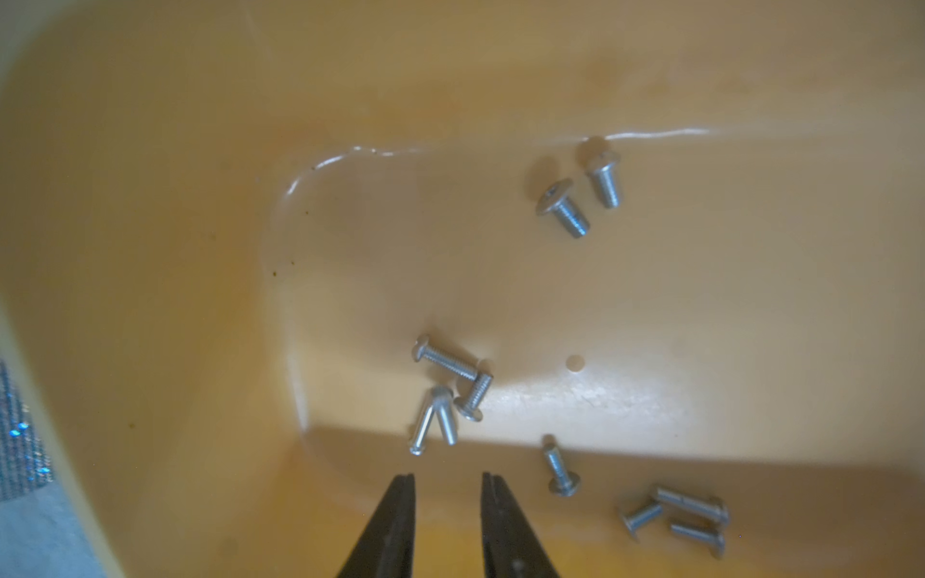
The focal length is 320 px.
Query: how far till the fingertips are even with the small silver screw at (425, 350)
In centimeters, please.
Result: 3
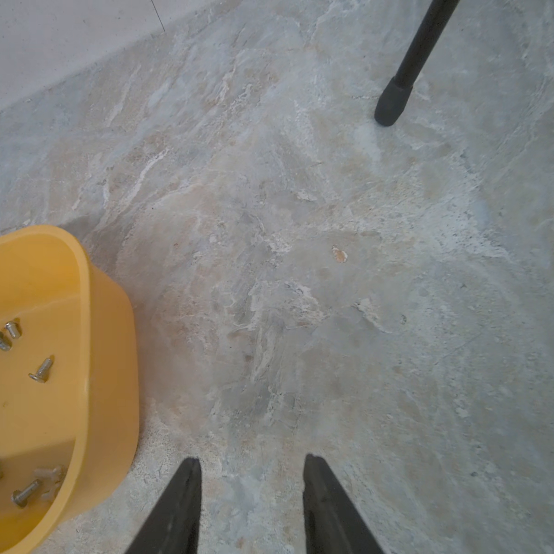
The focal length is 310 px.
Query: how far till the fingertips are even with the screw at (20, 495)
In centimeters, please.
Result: 6
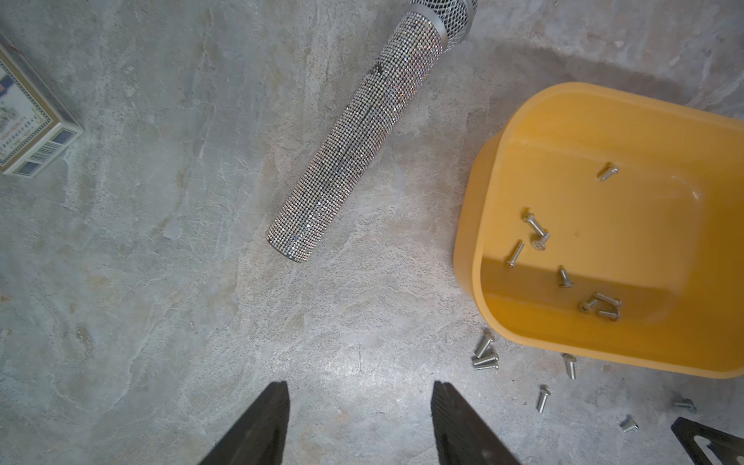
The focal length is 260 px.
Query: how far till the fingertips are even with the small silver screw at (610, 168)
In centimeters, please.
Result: 17
